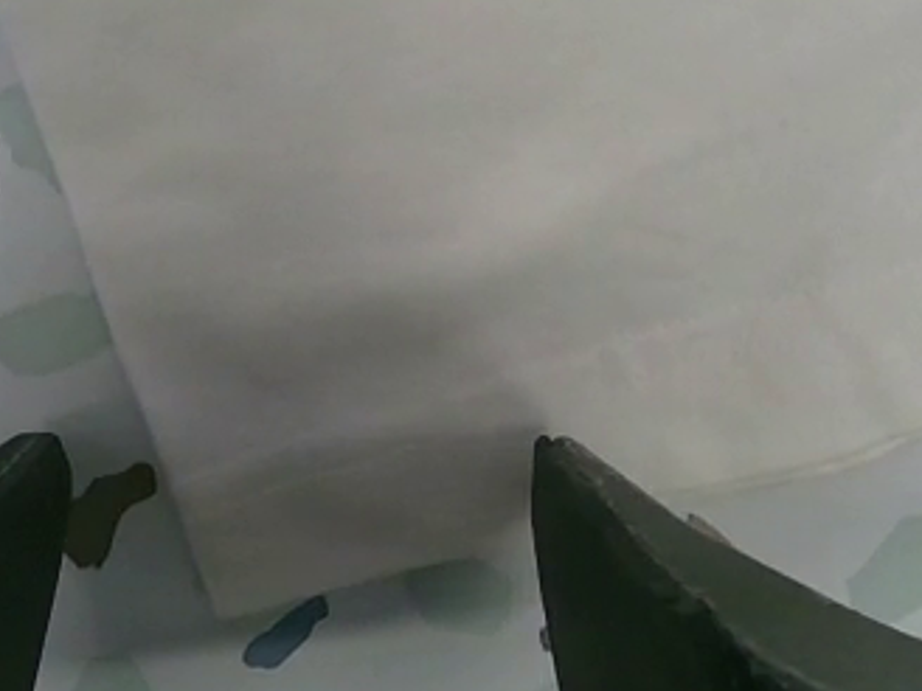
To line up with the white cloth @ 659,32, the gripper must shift right.
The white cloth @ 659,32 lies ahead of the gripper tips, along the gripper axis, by 3.3cm.
